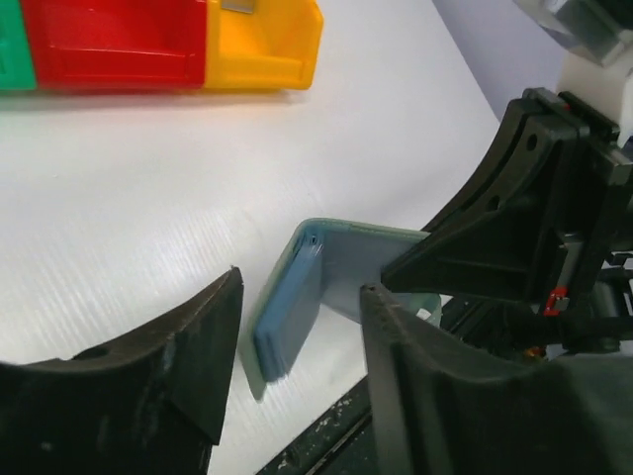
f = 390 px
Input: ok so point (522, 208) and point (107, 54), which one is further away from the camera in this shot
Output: point (107, 54)
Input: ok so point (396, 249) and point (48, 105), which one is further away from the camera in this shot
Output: point (48, 105)
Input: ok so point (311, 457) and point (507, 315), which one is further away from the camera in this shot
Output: point (507, 315)
